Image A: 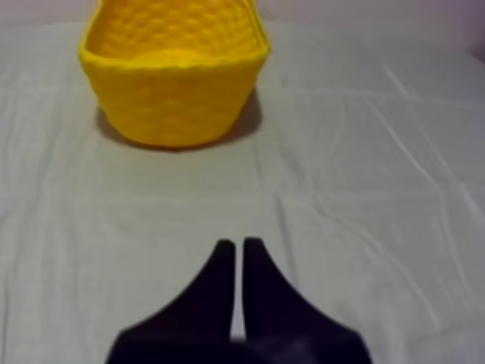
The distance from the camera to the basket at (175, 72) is 29.4 cm.
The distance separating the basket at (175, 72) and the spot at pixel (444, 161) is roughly 33.8 cm.
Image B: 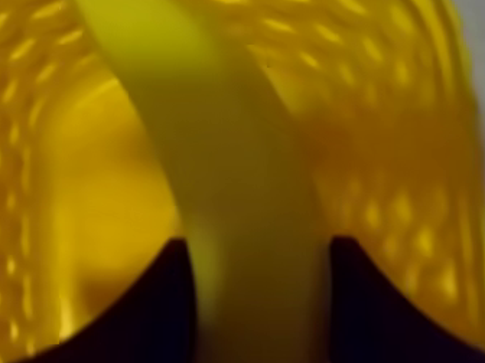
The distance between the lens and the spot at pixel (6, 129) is 20.9 cm.
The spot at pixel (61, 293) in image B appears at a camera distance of 22.1 cm.
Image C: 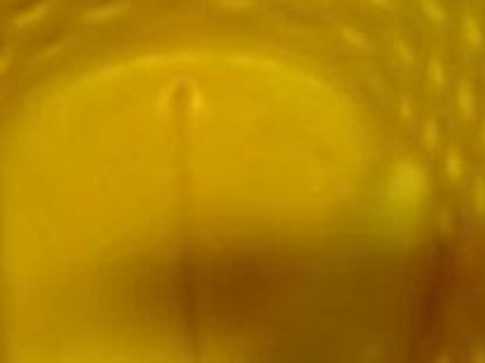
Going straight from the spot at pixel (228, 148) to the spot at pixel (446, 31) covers 8.3 cm.
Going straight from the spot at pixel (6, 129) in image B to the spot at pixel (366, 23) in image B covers 14.4 cm.
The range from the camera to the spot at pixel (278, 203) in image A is 34.9 cm.
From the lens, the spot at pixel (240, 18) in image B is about 22.0 cm away.
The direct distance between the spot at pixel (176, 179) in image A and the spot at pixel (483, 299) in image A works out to 32.2 cm.
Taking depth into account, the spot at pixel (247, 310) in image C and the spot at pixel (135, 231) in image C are 4.4 cm apart.
